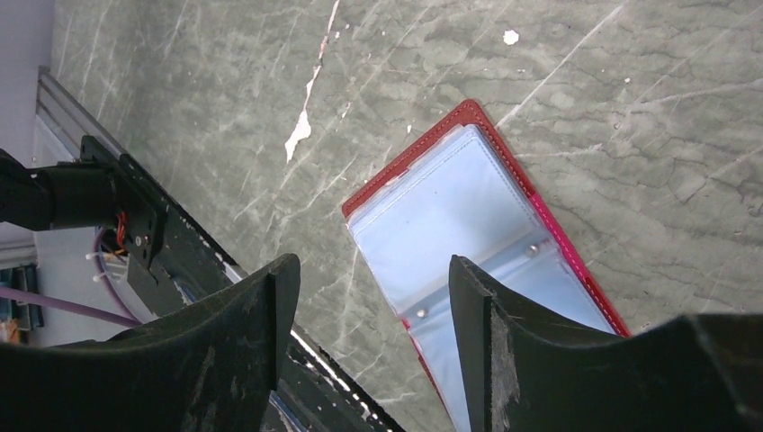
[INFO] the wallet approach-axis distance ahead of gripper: 48 mm.
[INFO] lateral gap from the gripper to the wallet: 37 mm right.
